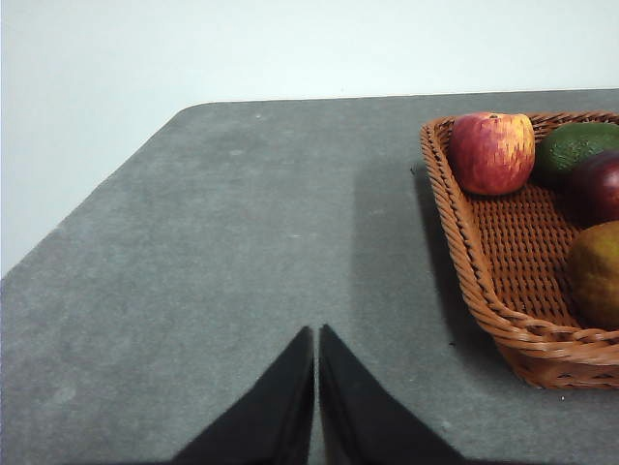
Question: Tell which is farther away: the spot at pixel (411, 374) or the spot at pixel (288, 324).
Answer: spot at pixel (288, 324)

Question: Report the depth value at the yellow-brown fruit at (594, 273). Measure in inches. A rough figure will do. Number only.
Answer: 10

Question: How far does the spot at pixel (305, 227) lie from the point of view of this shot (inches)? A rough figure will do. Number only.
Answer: 15

